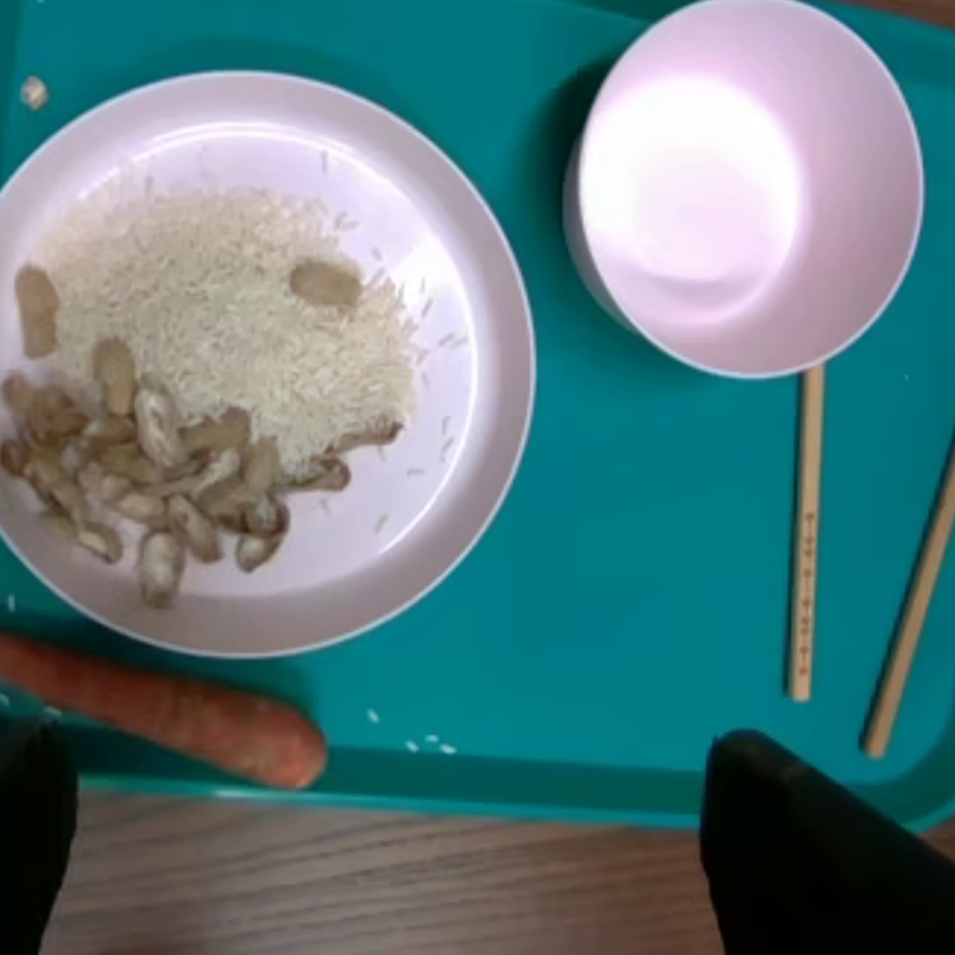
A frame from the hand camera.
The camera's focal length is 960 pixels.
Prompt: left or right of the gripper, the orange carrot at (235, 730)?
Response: left

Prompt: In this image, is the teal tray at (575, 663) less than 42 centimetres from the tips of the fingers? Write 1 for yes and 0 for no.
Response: 1

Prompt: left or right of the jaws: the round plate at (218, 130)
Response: left

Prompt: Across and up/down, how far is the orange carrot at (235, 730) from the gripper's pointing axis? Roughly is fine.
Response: left by 5 centimetres and down by 15 centimetres

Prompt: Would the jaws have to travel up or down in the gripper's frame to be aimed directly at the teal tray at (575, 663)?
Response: down

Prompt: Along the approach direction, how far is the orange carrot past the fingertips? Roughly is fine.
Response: around 16 centimetres

